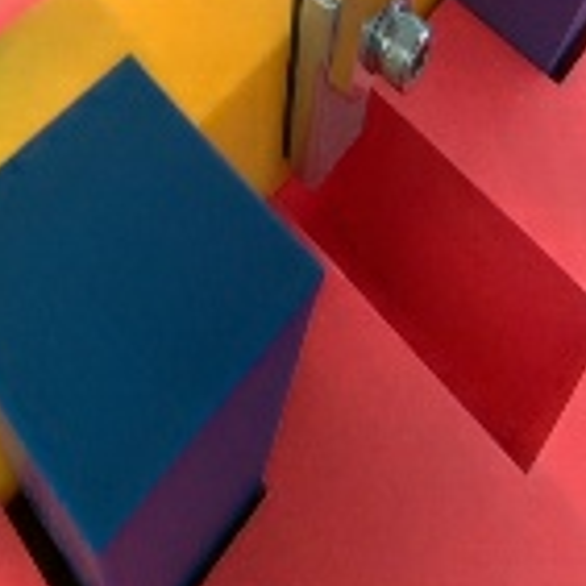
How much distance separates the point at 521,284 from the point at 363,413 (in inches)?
1.98

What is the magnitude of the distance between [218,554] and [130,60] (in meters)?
0.065

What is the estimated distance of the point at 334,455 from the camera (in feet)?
0.384

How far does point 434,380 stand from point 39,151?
0.083 metres

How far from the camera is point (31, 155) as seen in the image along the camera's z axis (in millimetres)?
65

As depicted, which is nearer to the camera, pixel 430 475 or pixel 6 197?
pixel 6 197

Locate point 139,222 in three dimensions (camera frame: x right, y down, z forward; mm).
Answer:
(-16, -5, 65)

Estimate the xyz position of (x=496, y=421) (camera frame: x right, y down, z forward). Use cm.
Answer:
(5.1, 2.4, 17.5)

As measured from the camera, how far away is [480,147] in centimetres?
14.8

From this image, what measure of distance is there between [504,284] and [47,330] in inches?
4.59

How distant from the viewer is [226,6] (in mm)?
114

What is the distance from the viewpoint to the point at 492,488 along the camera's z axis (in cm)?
12.0

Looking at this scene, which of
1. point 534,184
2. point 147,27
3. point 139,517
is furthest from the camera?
point 534,184

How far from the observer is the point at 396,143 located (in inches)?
6.04

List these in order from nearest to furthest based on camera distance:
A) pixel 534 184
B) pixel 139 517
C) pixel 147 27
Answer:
1. pixel 139 517
2. pixel 147 27
3. pixel 534 184

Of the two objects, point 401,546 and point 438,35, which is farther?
point 438,35

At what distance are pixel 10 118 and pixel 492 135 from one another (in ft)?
0.340

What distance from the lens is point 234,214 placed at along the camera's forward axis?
0.067 m

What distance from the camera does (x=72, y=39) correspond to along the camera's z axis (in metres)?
0.106

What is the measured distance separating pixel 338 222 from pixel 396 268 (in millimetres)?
19

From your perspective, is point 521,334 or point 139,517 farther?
point 521,334

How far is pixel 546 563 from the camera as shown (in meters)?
0.116

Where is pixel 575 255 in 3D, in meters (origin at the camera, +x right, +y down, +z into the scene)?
(0.058, -0.006, 0.141)
